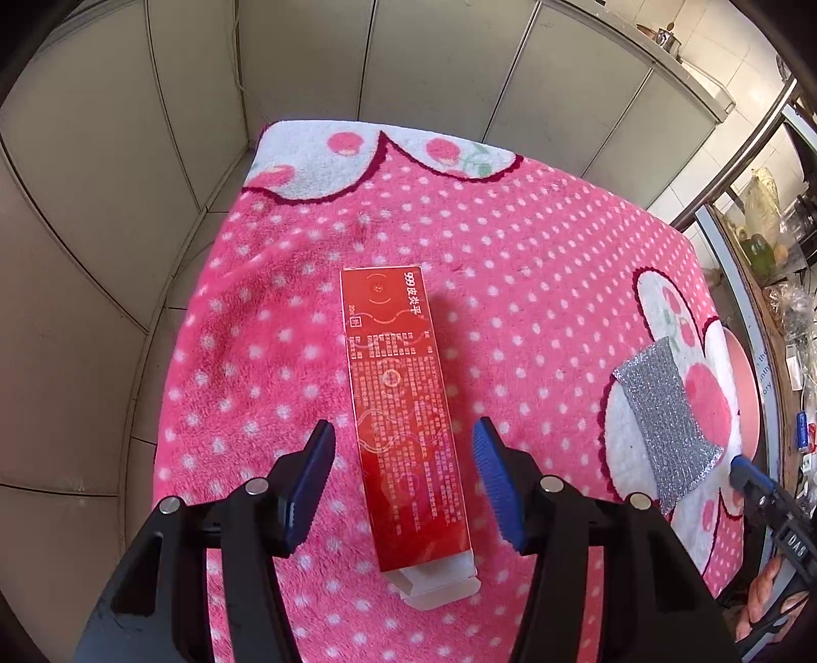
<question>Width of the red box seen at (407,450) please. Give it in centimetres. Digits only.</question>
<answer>3.8</answer>
